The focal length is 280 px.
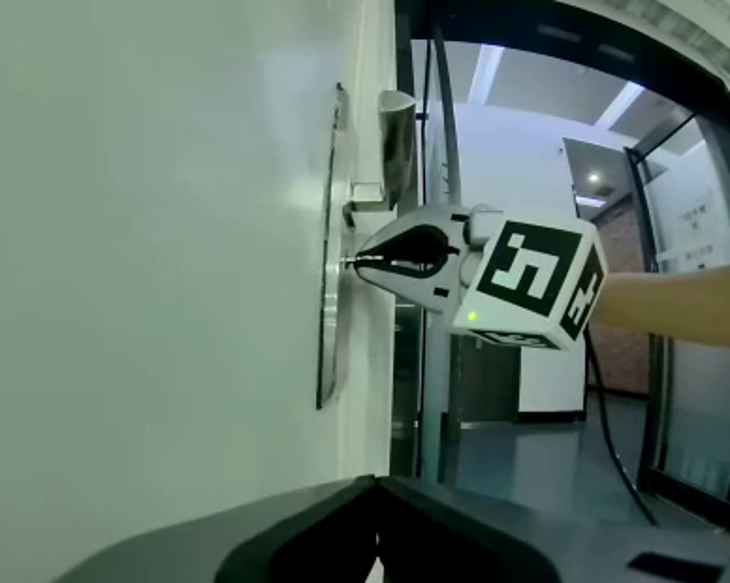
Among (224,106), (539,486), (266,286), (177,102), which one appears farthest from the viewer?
(539,486)

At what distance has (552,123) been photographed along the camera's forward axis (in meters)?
3.20

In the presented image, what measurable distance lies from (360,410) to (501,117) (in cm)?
416.1

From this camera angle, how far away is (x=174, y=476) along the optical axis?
7.0 centimetres

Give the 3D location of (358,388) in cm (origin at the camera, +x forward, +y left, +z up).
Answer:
(30.7, 0.8, -10.9)

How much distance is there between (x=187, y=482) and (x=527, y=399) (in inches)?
123.58

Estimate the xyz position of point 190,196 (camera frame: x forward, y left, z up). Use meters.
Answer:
(0.088, 0.058, 0.034)

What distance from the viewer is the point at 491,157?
3.09m

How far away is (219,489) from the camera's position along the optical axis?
0.10 metres

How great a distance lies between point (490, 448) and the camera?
6.302 ft

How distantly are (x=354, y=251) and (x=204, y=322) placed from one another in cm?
23.3

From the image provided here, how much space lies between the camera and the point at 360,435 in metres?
0.30

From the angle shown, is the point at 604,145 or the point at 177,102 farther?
the point at 604,145

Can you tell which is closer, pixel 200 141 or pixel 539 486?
pixel 200 141

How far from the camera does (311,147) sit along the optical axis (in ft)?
0.69

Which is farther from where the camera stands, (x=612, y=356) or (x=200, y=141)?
(x=612, y=356)

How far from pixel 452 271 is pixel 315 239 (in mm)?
113

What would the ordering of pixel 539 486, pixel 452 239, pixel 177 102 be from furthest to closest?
pixel 539 486 → pixel 452 239 → pixel 177 102

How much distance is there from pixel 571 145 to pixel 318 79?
4.44 metres

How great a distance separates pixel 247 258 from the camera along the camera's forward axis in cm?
12.8

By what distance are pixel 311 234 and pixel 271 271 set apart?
7.2cm

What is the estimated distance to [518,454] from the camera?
176.4 cm

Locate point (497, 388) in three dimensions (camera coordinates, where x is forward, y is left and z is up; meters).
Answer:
(2.555, -1.332, -0.944)
